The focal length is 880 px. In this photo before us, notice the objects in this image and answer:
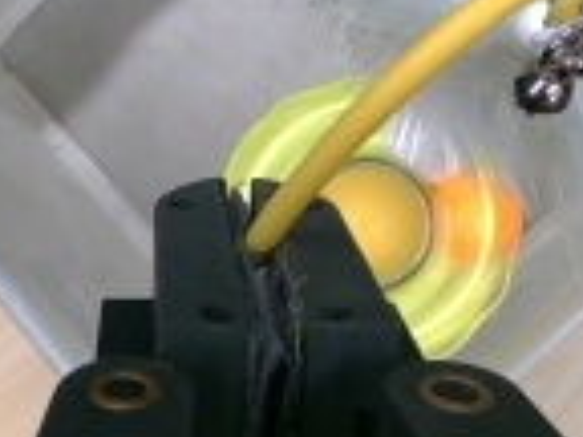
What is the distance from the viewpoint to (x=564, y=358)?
0.436m

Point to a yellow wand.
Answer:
(410,74)

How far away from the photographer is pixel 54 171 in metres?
0.428

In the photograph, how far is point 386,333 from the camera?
88 millimetres

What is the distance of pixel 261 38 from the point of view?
0.450 metres

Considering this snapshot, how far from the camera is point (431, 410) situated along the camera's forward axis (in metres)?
0.075

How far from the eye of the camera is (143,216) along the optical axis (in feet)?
1.510

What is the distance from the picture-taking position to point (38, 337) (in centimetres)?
27.0

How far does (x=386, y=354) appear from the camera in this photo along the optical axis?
8.8cm
